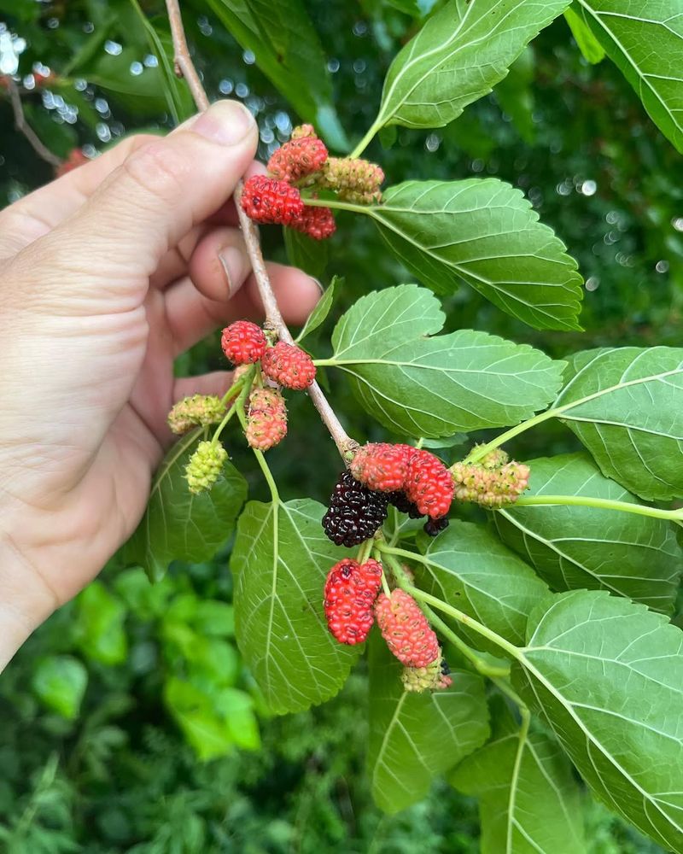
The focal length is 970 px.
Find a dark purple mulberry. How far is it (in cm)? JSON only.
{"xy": [353, 511], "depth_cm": 23.6}
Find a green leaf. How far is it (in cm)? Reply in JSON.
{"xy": [436, 368], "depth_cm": 24.3}
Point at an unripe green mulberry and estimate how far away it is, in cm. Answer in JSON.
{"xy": [195, 412], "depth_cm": 26.5}
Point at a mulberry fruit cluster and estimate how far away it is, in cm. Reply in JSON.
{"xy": [311, 176], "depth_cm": 28.0}
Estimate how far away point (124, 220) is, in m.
0.284
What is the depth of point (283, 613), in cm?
26.2
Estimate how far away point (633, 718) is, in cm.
21.9
